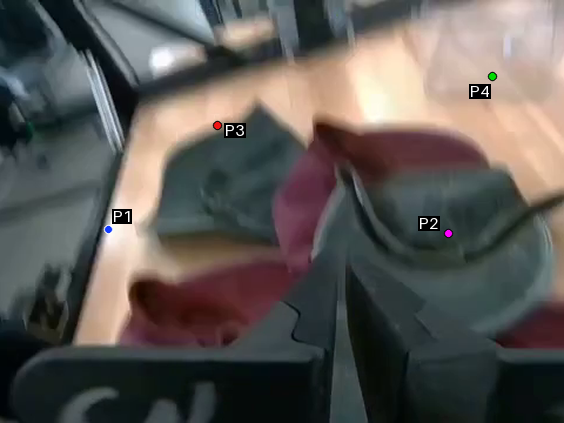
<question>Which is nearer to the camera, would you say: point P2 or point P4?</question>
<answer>point P2</answer>
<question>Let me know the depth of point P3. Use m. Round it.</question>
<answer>0.58</answer>
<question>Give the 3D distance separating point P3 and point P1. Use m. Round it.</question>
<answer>0.21</answer>
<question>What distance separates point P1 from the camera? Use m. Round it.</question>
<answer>0.51</answer>
